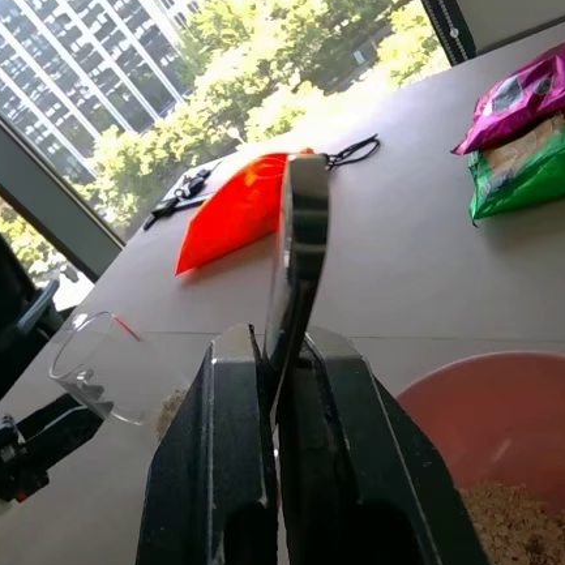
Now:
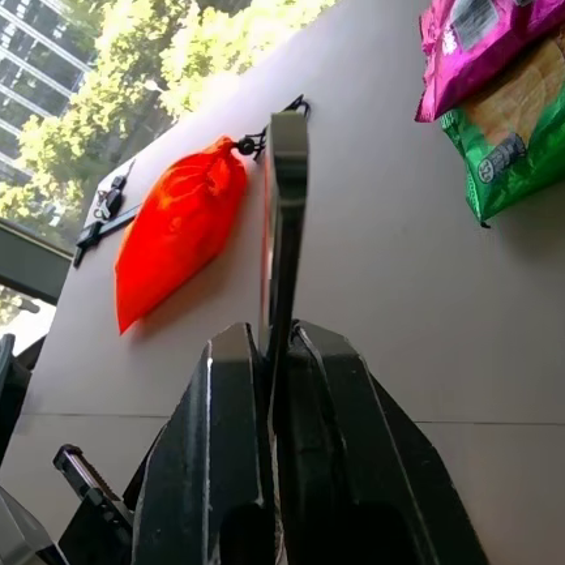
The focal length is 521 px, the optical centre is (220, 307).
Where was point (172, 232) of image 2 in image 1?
[247, 204]
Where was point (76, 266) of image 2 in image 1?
[145, 229]
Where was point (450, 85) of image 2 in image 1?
[480, 134]
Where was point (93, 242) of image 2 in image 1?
[168, 212]
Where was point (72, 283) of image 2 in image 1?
[137, 241]
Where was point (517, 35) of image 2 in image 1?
[529, 111]
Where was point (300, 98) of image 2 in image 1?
[374, 136]
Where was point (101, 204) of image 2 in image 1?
[183, 185]
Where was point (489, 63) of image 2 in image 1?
[508, 125]
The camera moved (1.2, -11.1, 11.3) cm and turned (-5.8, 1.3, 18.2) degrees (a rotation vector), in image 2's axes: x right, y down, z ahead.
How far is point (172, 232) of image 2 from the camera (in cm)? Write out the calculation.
In image 1: (247, 204)
Lens distortion: small
With the camera's turn undone = (247, 204) rotated by (5.8, -1.3, -18.2) degrees = (193, 147)
Shift in y = 147 - 232 = -85 px
Pixels from centre = 147 - 307 = -160 px
Depth = (focal length × move down - pixels from centre × move ahead) / shift = (521 × (-11.1) - (-160) × 11.3) / (-85) = (-5783.1 - (-1808)) / (-85) = -3975.1 / (-85) = 46.8 cm
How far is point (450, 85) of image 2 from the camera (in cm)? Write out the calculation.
In image 1: (480, 134)
Lens distortion: small
With the camera's turn undone = (480, 134) rotated by (5.8, -1.3, -18.2) degrees = (400, 1)
Shift in y = 1 - 85 = -84 px
Pixels from centre = 1 - 307 = -306 px
Depth = (focal length × move down - pixels from centre × move ahead) / shift = (521 × (-11.1) - (-306) × 11.3) / (-84) = (-5783.1 - (-3457.8)) / (-84) = -2325.3 / (-84) = 27.7 cm
